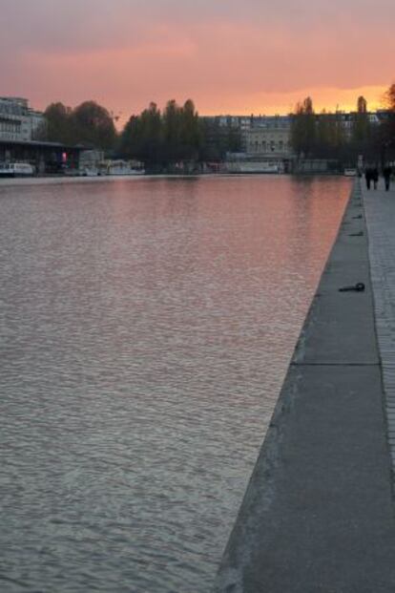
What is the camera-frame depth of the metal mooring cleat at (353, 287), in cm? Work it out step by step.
Opposite edges: (338, 288), (365, 288)
Physical size across the view ≈ 30.9 cm
Size in the image = 365 - 338 = 27 px
Focal length ≈ 920 px
Depth = focal length * physical size / size in the image = 920 * 30.9 / 27 = 1052.9 cm
